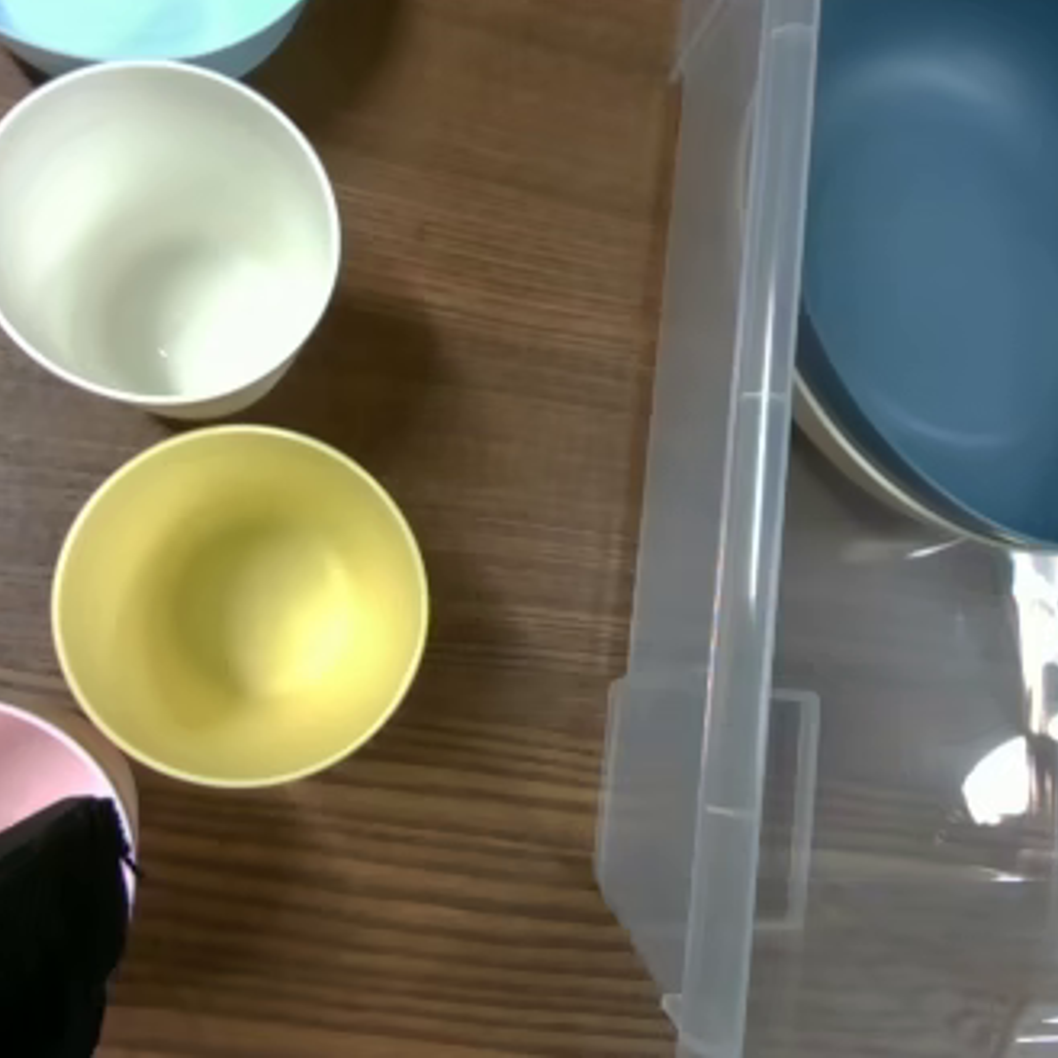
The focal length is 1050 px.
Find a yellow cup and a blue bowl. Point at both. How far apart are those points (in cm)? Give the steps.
Yellow cup: at (239, 596), depth: about 29.6 cm
Blue bowl: at (1040, 274), depth: about 37.2 cm
Gap across the image: about 27.8 cm
Depth gap = 37.2 - 29.6 = 7.6 cm
Distance = sqrt(gap across the image^2 + depth gap^2) = sqrt(27.8^2 + 7.6^2) = 28.8 cm
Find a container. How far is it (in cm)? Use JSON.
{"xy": [911, 705], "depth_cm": 35.6}
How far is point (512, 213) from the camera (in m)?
0.336
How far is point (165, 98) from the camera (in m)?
0.236
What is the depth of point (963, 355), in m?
0.362
